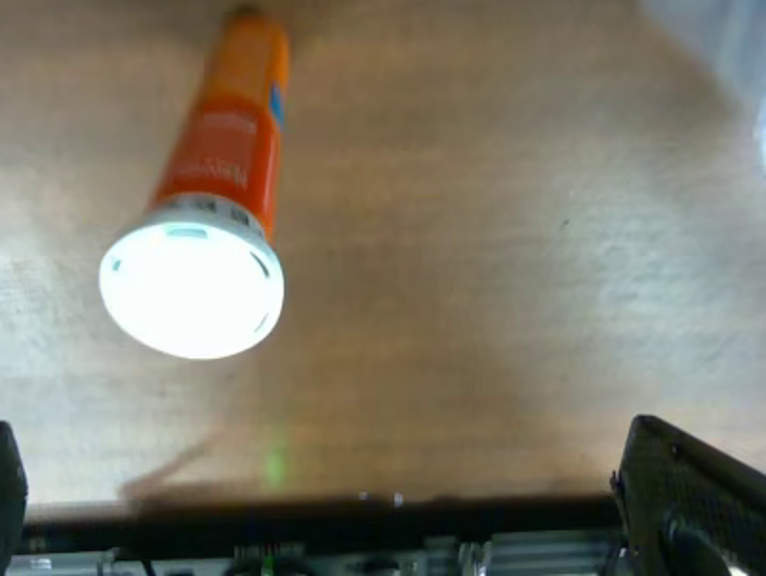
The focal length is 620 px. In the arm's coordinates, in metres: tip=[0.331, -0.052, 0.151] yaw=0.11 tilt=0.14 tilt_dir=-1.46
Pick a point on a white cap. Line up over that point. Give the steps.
White cap: pixel (193, 273)
Going straight down, the gripper lands at: (326, 75)
Offset right in the image ≈ -0.026 m
Offset up in the image ≈ 0.006 m (measured parallel to the ground, though from here the point appears below the landing spot)
Image right, in the arm's axes = (cos(yaw), sin(yaw)) = (cos(0.11), sin(0.11)) = (0.994, 0.110)
Image up, in the arm's axes = (-sin(yaw), cos(yaw)) = (-0.110, 0.994)
Move = offset right * image right + offset up * image up = -0.026 * (0.994, 0.110) + 0.006 * (-0.110, 0.994) = (-0.027, 0.003) m
Goal = tip + move = (0.331, -0.052) + (-0.027, 0.003) = (0.304, -0.049) m
Length of the move = sqrt((-0.027)^2 + 0.003^2) = 0.027 m
Lined up before moving (within 0.02 m)? 0.027 >= 0.02, so no
